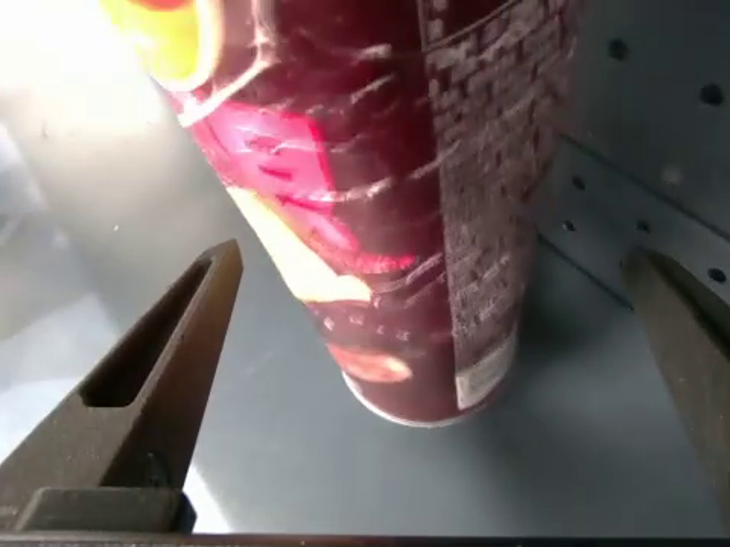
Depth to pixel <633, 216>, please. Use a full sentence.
The distance between the lens and pixel <633, 216> is 14.7 centimeters.
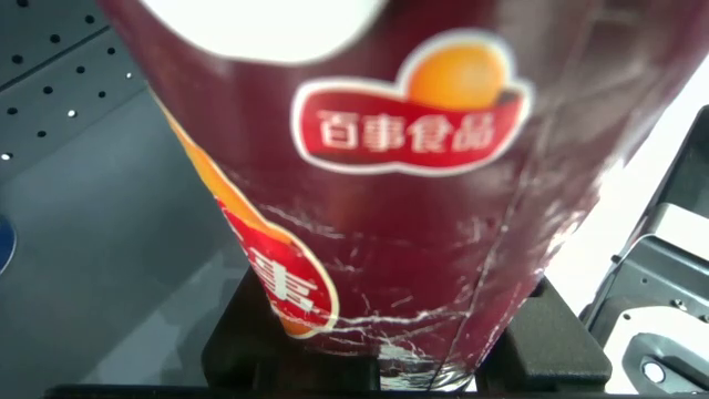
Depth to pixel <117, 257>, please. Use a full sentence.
The distance between the lens and pixel <117, 257> is 24.7 centimeters.
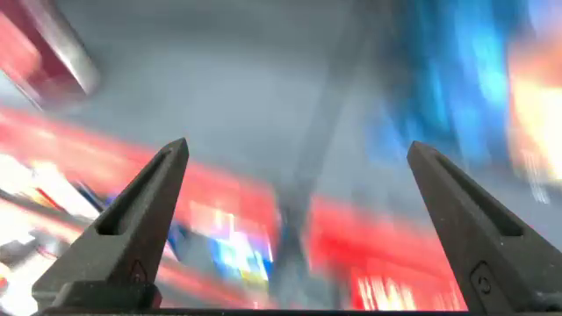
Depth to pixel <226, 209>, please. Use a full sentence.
The distance between the lens and pixel <226, 209> is 19.7 centimeters.
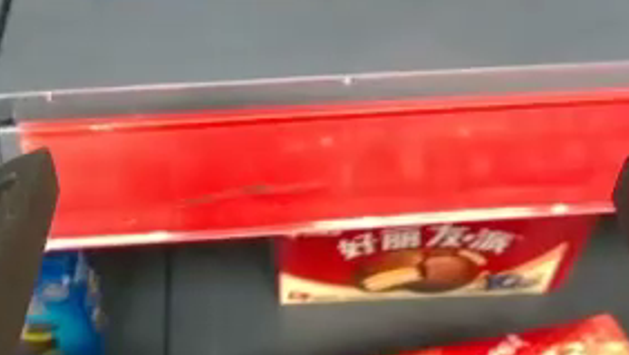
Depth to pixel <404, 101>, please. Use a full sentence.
The distance between the lens and pixel <404, 101> is 20.0 centimeters.
